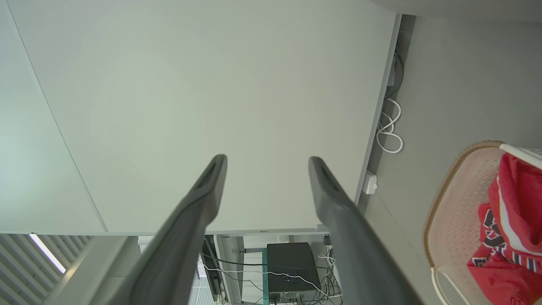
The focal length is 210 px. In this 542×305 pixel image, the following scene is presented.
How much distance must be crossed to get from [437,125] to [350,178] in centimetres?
39.0

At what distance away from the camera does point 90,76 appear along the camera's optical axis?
63.7 cm

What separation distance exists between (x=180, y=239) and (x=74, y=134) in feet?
3.10

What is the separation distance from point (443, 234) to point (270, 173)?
572mm

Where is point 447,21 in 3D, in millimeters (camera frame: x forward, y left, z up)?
(507, -463, 335)

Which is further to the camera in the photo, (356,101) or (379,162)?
(379,162)

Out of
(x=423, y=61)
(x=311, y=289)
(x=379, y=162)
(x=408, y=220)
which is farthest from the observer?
(x=311, y=289)

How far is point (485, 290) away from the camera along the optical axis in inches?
11.57

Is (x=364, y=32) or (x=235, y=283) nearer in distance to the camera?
(x=364, y=32)

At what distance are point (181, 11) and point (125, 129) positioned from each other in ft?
1.45

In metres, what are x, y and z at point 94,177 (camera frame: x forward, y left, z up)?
(0.812, 0.703, -0.107)

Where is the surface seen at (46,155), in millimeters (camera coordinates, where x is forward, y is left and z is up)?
(757, 856, -19)

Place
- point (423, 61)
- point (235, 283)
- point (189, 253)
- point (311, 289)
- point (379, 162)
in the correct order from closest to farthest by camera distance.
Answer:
point (189, 253)
point (423, 61)
point (379, 162)
point (235, 283)
point (311, 289)

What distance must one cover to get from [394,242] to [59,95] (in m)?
1.30

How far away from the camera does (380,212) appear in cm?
87.0

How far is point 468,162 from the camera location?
35.3 cm

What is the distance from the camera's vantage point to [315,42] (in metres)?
0.64

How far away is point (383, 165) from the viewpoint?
840 millimetres

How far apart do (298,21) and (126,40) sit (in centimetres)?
51.7

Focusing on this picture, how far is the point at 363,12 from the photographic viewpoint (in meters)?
0.60

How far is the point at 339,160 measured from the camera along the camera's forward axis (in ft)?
2.77

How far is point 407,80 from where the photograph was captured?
27.03 inches

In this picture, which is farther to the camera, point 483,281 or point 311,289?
point 311,289
